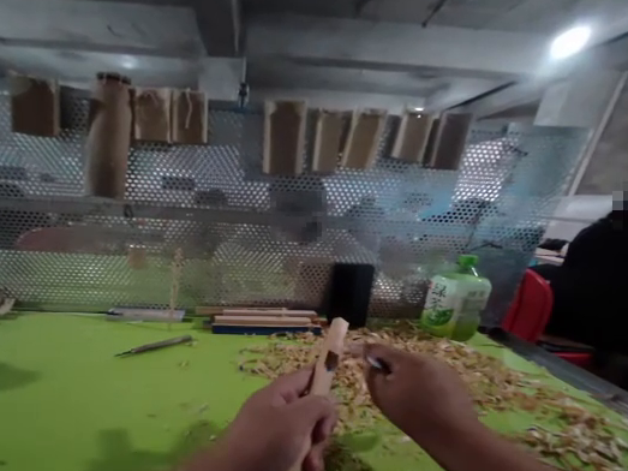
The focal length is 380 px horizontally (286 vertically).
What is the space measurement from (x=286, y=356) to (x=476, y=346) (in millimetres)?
358

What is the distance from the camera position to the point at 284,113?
0.686 meters

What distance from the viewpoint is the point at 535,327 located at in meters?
1.695

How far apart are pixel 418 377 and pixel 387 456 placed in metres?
0.135

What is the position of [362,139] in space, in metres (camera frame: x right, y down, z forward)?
(0.075, -0.206, 0.731)

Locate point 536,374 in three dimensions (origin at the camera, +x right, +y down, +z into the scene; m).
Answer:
(0.349, 0.290, 0.616)

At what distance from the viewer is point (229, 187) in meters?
3.425

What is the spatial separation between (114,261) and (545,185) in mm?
1072

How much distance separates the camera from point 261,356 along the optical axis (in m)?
0.563

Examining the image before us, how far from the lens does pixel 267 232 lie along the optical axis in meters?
1.530

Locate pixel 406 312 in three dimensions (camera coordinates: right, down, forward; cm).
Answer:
(20.7, 23.0, 87.6)

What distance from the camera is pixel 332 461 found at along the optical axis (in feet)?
1.075

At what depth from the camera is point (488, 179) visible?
0.824 metres

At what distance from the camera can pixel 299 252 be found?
4.524 feet

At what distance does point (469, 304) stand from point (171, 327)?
55.0 cm

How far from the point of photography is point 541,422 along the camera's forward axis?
1.518 ft
